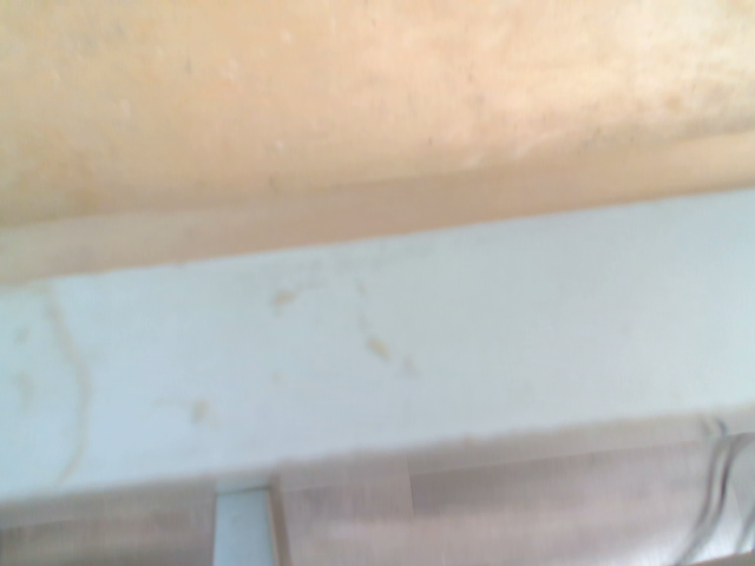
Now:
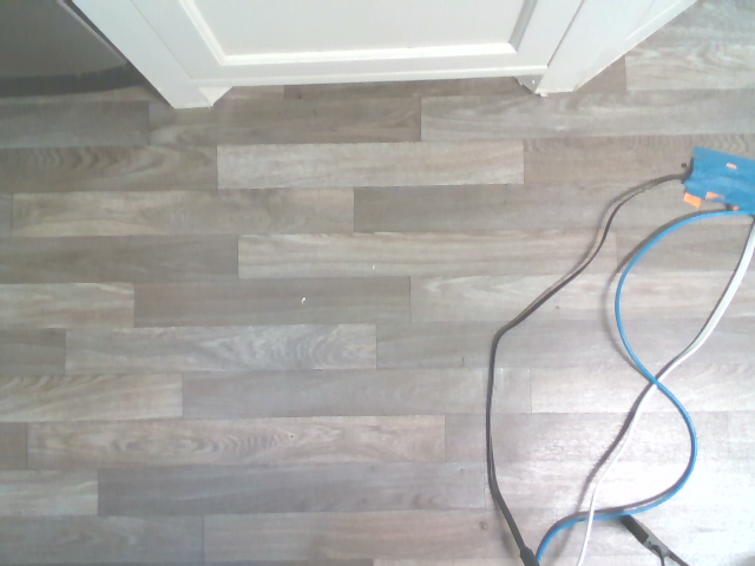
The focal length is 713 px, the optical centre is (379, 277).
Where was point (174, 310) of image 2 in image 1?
out of view
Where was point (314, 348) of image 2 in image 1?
out of view
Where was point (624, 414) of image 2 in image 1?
out of view
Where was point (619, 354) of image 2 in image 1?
out of view
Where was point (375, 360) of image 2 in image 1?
out of view
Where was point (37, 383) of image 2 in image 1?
out of view
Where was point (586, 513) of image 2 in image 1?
out of view
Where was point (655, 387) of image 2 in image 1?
out of view
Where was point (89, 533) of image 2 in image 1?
out of view
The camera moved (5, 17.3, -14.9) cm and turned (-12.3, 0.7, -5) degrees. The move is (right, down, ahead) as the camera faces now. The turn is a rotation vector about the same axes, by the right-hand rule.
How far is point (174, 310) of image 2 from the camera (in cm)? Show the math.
In image 1: out of view, so can't triangulate
Depth ≈ 102.4 cm
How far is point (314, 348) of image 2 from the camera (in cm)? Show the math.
In image 1: out of view, so can't triangulate
Depth ≈ 101.7 cm
